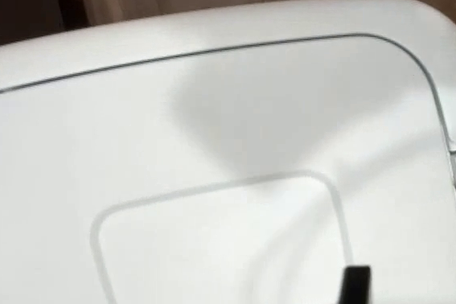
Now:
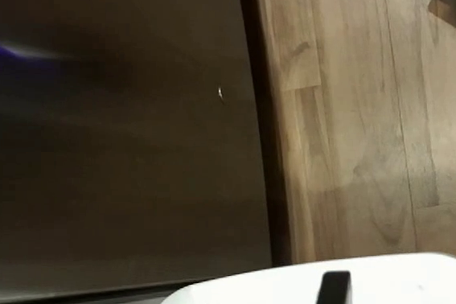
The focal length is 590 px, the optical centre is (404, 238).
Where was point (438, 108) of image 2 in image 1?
out of view
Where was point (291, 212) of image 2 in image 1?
out of view
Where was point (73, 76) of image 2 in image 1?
out of view
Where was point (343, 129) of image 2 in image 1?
out of view
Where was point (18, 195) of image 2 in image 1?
out of view
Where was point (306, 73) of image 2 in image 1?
out of view
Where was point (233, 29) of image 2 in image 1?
out of view
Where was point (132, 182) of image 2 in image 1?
out of view
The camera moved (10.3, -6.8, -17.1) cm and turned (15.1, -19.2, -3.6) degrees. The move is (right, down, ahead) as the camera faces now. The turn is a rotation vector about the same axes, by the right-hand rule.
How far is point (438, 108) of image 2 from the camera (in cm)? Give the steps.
In image 1: out of view, so can't triangulate
Depth ≈ 114.7 cm
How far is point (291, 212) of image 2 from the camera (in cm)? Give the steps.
In image 1: out of view, so can't triangulate
Depth ≈ 119.5 cm
